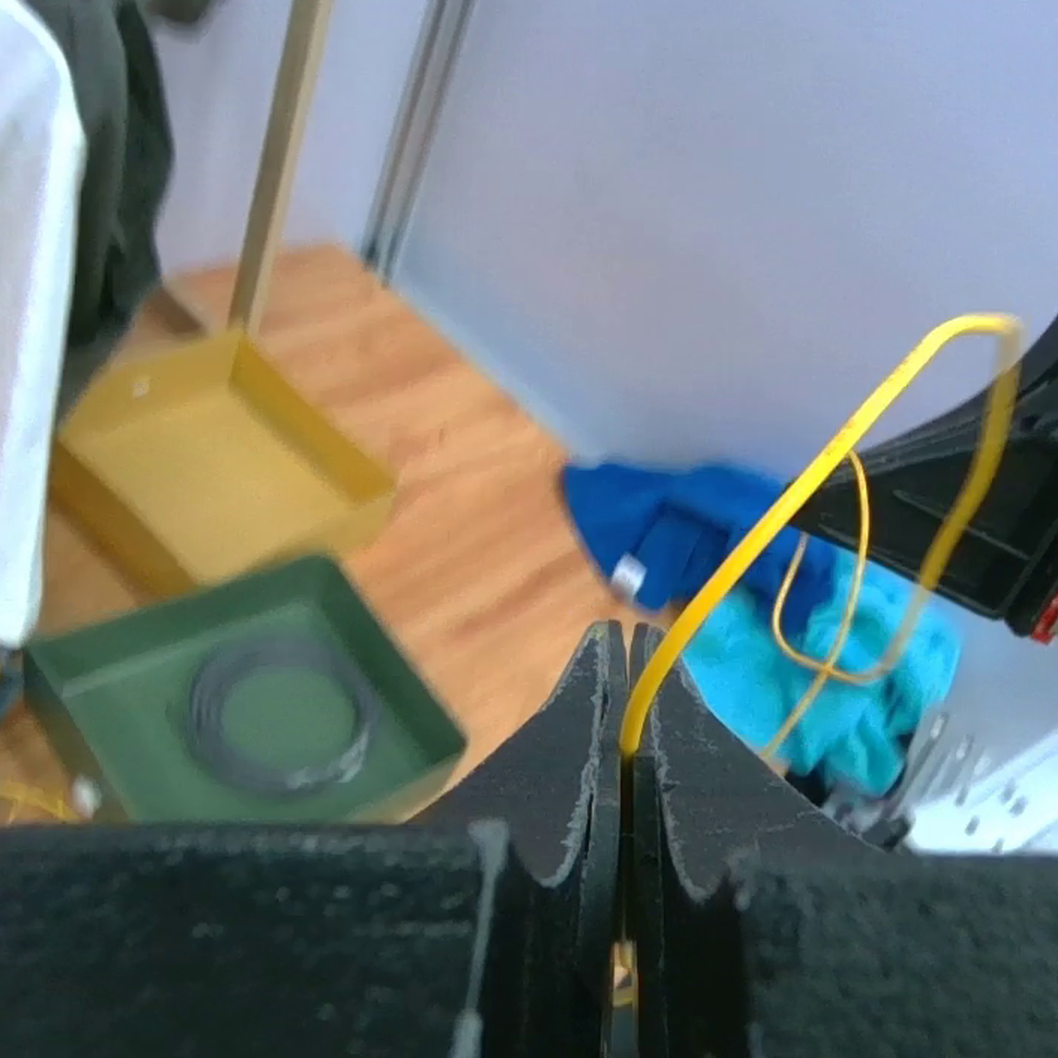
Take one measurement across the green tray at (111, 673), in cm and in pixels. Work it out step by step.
Physical size ≈ 20.6 cm
Opposite edges: (74, 774), (413, 669)
Size in the image = √((413 − 74)² + (774 − 669)²) = 355 px
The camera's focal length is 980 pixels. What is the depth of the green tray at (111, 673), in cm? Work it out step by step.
Distance from the camera = focal length × physical size / size in the image = 980 × 20.6 / 355 = 56.9 cm
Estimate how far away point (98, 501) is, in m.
0.650
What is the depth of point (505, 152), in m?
0.944
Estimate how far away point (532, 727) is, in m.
0.101
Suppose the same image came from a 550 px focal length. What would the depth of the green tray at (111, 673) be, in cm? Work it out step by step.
Distance from the camera = focal length × physical size / size in the image = 550 × 20.6 / 355 = 31.9 cm
